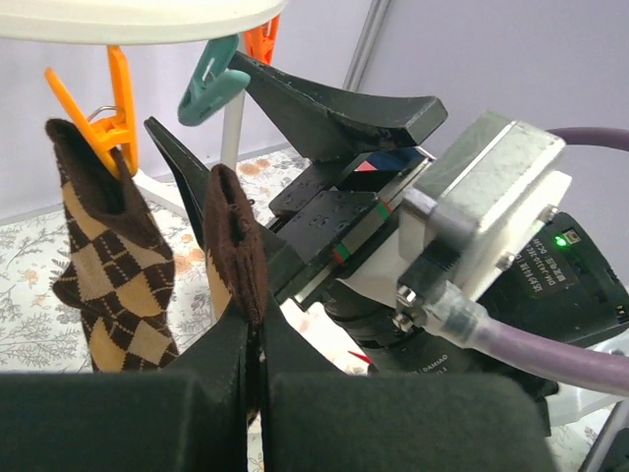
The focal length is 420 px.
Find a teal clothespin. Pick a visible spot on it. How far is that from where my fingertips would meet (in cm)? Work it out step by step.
Where the fingertips would meet: pixel (256, 293), depth ≈ 14.9 cm
Teal clothespin: pixel (215, 84), depth ≈ 21.3 cm
Forward = object depth − fingertip depth = 21.3 − 14.9 = 6.4 cm
Right of the fingertips ≈ -2.2 cm
Down from the fingertips ≈ -9.8 cm
Straight-line distance = √(forward² + right² + down²) = √(6.4² + (-2.2)² + (-9.8)²) = 11.9 cm
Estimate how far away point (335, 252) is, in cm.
16.4
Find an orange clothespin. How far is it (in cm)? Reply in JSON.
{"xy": [108, 133], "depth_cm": 17.2}
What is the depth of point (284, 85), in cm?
20.9
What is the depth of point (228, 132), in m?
0.548
